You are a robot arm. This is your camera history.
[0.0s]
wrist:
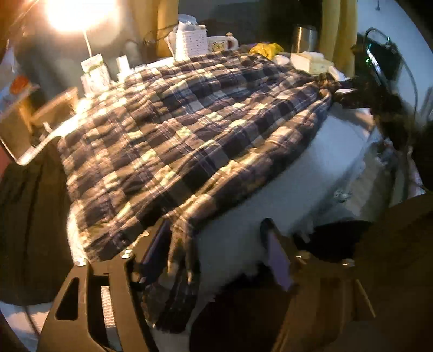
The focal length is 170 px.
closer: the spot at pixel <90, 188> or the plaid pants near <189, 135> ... The spot at pixel <90, 188>
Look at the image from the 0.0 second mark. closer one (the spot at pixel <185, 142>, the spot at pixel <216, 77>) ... The spot at pixel <185, 142>
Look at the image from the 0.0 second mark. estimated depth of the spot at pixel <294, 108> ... 7.3 in
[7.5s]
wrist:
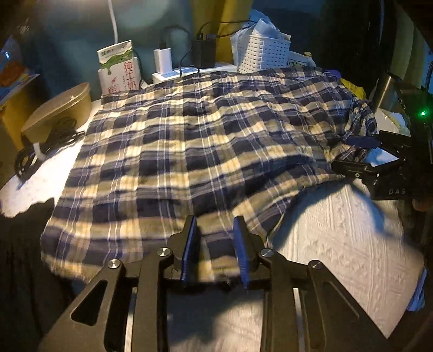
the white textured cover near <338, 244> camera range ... 4.7 in
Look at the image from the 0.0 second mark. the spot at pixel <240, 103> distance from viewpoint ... 8.6 in
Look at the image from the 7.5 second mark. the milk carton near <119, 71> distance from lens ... 8.3 in
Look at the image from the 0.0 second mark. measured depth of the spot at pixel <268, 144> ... 6.0 in
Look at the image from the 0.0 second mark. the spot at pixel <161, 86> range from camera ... 8.2 in
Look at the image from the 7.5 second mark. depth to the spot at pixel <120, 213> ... 4.8 in
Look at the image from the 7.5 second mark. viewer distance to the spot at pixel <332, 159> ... 6.6 in
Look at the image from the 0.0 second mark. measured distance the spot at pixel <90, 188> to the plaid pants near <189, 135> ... 4.8 in
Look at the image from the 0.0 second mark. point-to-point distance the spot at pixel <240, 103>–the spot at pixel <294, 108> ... 3.0 in
